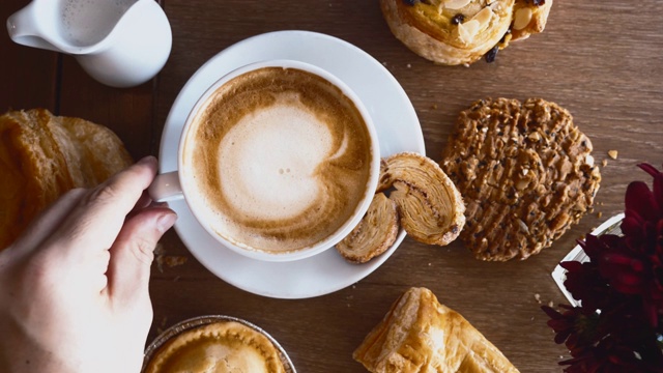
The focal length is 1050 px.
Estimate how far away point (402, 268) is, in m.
0.643
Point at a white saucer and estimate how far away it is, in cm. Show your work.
Pixel: (385, 124)
Endpoints: (251, 290), (334, 37)
Span in the image = sqrt((334 - 251)^2 + (290 - 37)^2) = 266 px
Physical span ≈ 15.1 cm
Depth = focal length * physical span / span in the image = 1050 * 15.1 / 266 = 59.6 cm
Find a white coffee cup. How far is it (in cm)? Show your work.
Pixel: (269, 162)
Endpoints: (149, 189), (377, 149)
Span in the image = sqrt((377 - 149)^2 + (189 - 149)^2) = 231 px
Physical span ≈ 12.5 cm
Depth = focal length * physical span / span in the image = 1050 * 12.5 / 231 = 56.8 cm
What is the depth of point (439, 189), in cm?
59.1
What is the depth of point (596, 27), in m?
0.647
